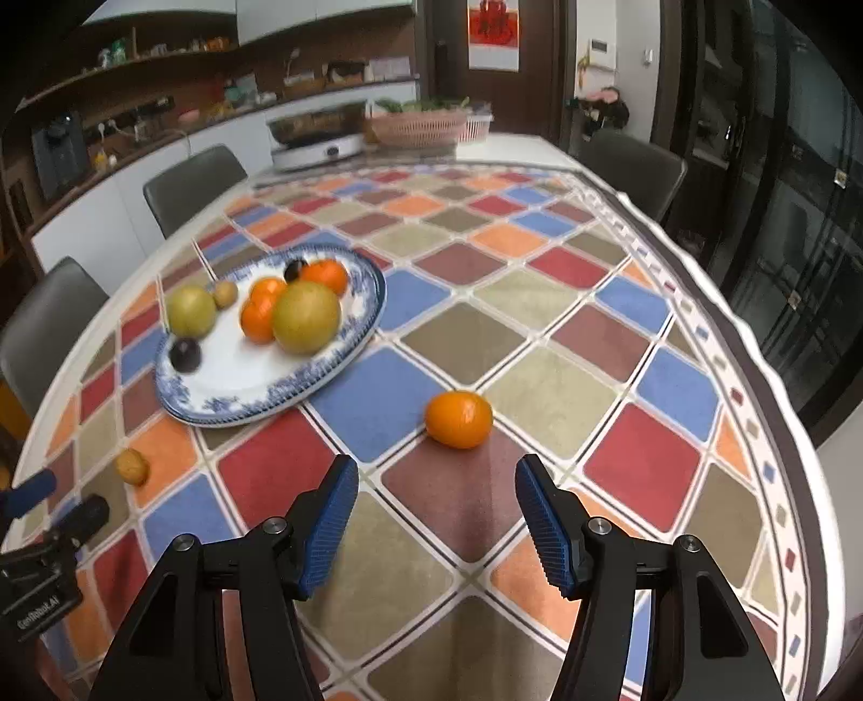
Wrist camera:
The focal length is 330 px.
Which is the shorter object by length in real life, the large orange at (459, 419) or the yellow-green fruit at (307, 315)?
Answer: large orange
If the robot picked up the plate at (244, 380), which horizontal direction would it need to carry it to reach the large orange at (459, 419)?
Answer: right
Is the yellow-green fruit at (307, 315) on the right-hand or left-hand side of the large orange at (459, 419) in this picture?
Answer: left
